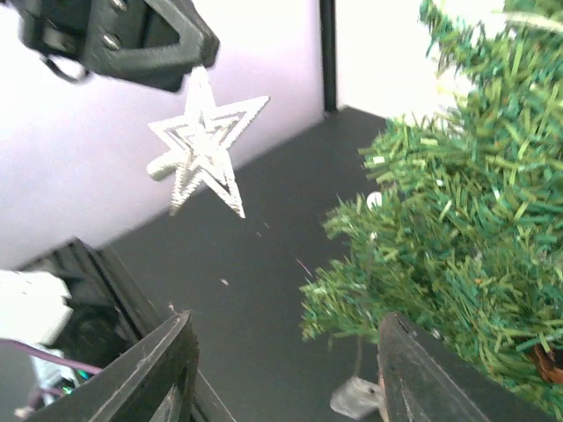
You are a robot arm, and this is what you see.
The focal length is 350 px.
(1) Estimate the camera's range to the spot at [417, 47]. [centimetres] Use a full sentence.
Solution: From the lens, the spot at [417, 47] is about 72.7 centimetres away.
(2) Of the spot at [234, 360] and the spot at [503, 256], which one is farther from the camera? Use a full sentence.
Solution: Between the spot at [503, 256] and the spot at [234, 360], the more distant from the lens is the spot at [234, 360].
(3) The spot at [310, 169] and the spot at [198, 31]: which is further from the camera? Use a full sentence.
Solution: Of the spot at [310, 169] and the spot at [198, 31], the more distant from the viewpoint is the spot at [310, 169].
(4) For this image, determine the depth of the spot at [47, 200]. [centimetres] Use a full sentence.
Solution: Relative to the camera, the spot at [47, 200] sits at a depth of 62.2 centimetres.
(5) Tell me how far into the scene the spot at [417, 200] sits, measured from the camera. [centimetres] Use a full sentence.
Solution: Along the camera's viewing axis, the spot at [417, 200] is 20.8 centimetres out.
